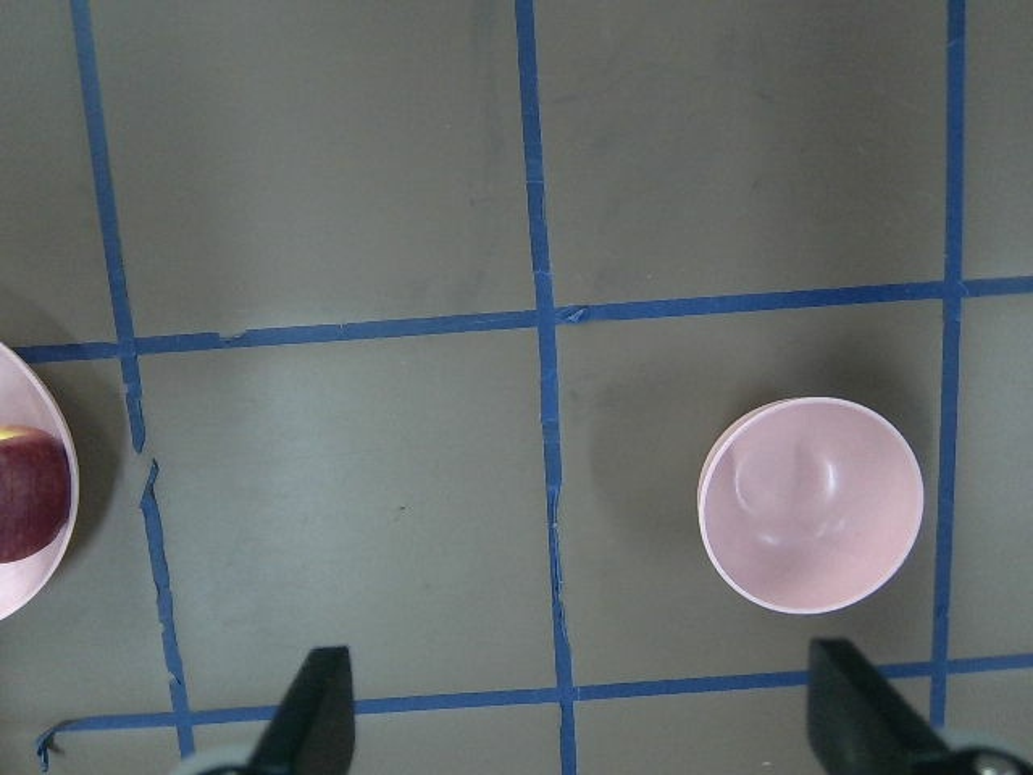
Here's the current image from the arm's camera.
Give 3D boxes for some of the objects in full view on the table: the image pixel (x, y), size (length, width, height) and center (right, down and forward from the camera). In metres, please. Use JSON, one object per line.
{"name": "pink bowl", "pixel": [807, 504], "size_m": [0.113, 0.112, 0.048], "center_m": [0.157, 0.062, 0.420]}

